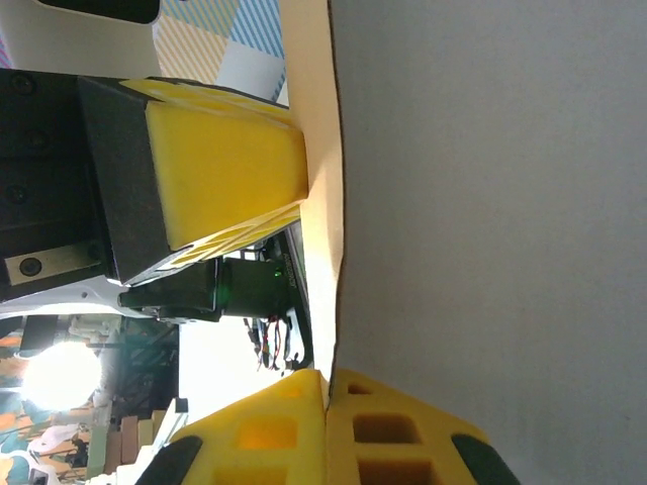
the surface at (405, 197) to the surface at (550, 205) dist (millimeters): 105
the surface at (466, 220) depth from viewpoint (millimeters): 225
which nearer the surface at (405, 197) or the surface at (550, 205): surface at (550, 205)
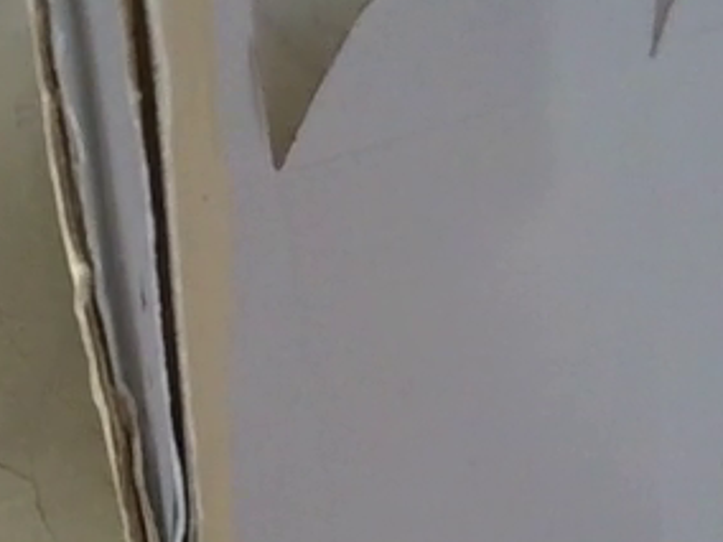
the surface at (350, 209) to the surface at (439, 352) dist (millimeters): 51
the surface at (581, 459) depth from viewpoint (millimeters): 330
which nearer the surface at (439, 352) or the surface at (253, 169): surface at (253, 169)
